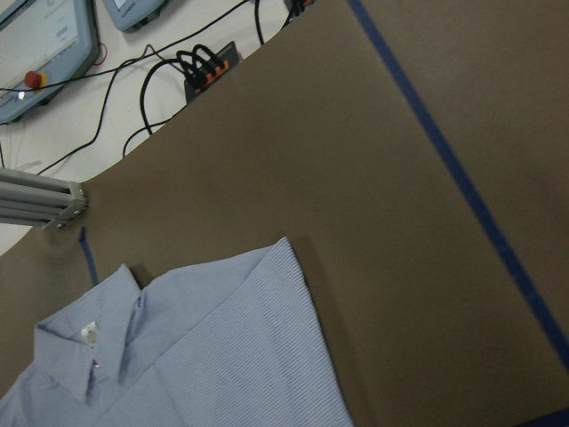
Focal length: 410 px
In the real scene, the spot at pixel (533, 119) and the spot at pixel (535, 202) are separated by 6.3 cm, point to point.
In terms of distance to the camera, between the spot at pixel (60, 92) and the spot at pixel (533, 119) the larger belongs to the spot at pixel (60, 92).
Measured from the camera, the spot at pixel (7, 87) is 74.9 cm away.
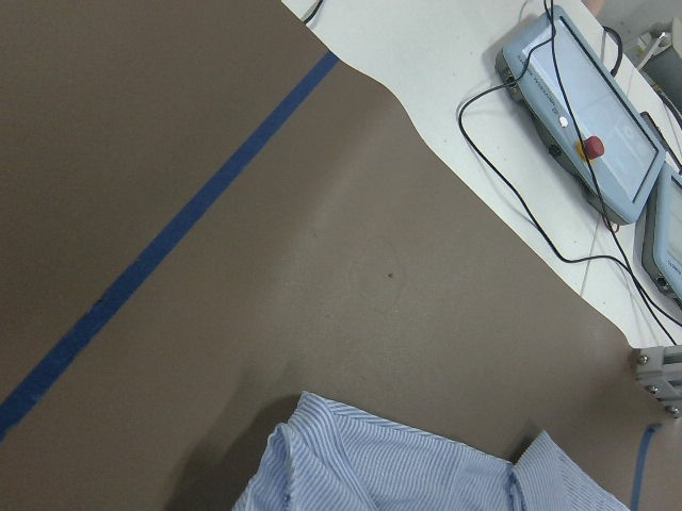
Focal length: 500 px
In the real scene, the spot at pixel (433, 431) and the spot at pixel (638, 282) are separated by 52.8 cm, point to point.
In terms of distance to the camera, between the spot at pixel (561, 114) and the spot at pixel (525, 359) the larger belongs to the spot at pixel (561, 114).
Measured from the camera, the spot at pixel (433, 431) is 30.8 cm away.
